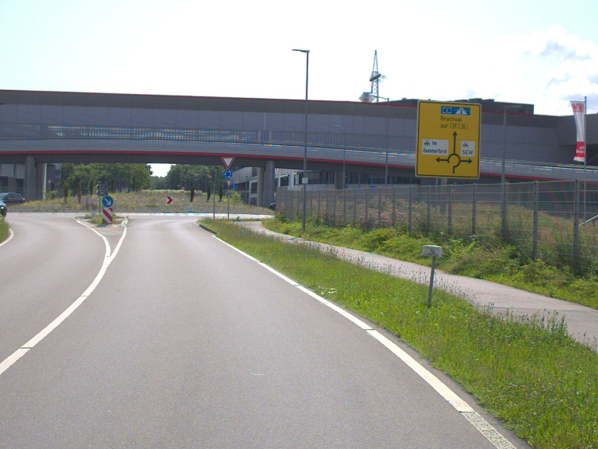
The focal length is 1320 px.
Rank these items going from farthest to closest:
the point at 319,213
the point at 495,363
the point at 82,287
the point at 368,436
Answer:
the point at 319,213, the point at 82,287, the point at 495,363, the point at 368,436

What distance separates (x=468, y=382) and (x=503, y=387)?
82 centimetres

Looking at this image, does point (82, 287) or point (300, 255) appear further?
point (300, 255)

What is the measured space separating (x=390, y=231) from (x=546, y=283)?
1541cm

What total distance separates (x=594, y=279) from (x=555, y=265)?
194 cm

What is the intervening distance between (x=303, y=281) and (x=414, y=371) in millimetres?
12144

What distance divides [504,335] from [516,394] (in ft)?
10.9

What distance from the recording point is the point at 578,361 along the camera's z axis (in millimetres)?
11974

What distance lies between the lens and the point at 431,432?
8767 millimetres

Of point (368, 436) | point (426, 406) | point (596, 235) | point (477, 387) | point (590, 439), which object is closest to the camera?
point (590, 439)

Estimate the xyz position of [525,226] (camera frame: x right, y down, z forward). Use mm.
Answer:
(5006, 58, 29199)

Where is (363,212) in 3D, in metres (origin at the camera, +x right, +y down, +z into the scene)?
(2.45, -0.44, 50.47)

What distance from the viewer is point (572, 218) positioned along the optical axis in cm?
2574

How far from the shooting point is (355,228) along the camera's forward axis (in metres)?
48.5

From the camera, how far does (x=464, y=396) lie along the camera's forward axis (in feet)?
33.5

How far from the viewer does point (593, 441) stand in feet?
25.1

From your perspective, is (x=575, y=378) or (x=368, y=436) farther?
(x=575, y=378)

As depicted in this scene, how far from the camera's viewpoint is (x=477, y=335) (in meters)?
13.9

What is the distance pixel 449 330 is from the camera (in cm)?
1460

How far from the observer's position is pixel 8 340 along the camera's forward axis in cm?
1407

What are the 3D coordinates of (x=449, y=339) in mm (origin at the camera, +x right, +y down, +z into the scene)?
(1571, 1189, 13771)

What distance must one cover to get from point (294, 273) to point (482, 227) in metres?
7.97

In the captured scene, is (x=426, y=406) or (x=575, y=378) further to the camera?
(x=575, y=378)
